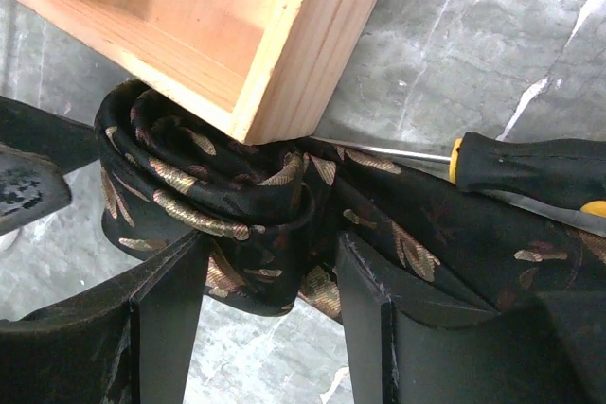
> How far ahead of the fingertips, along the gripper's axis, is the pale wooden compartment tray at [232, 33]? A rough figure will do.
About 0.07 metres.
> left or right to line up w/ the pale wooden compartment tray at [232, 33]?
Left.
